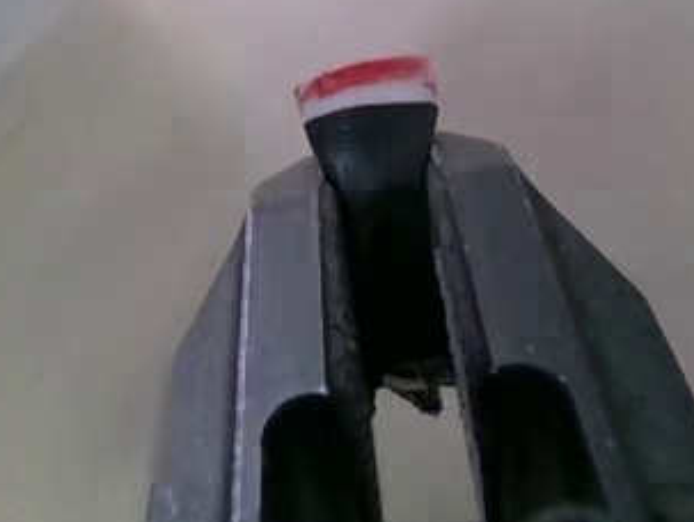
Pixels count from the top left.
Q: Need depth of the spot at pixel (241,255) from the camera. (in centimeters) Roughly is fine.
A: 8 cm
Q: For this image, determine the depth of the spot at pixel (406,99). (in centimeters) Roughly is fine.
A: 9 cm
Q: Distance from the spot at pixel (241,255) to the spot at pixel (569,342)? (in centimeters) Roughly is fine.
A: 3 cm
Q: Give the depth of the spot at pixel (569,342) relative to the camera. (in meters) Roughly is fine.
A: 0.07 m
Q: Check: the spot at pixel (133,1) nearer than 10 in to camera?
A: yep
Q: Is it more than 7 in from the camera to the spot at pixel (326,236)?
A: nope
